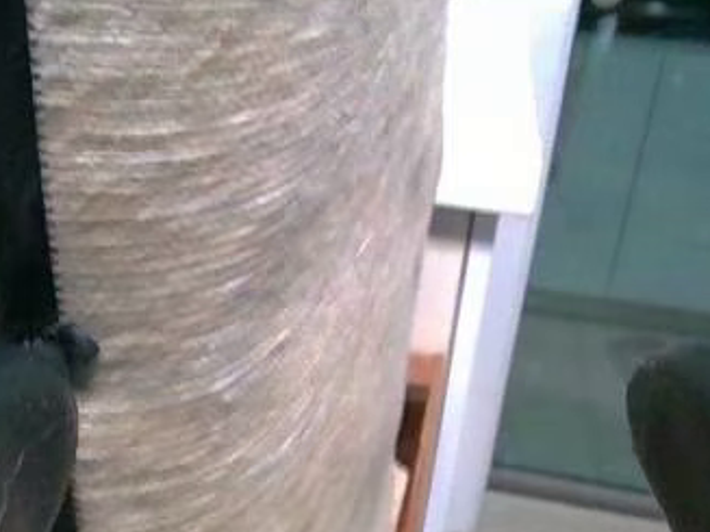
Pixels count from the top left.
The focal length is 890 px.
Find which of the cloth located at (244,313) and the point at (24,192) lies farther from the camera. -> The cloth located at (244,313) sits farther back.
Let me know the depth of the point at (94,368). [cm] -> I'd estimate 10.8cm.
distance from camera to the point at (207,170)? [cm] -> Estimated at 10.6cm.
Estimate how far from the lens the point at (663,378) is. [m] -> About 0.098m from the camera.
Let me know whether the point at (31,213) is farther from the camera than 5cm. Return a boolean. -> True
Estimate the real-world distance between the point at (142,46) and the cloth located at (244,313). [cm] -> They're about 3.9cm apart.
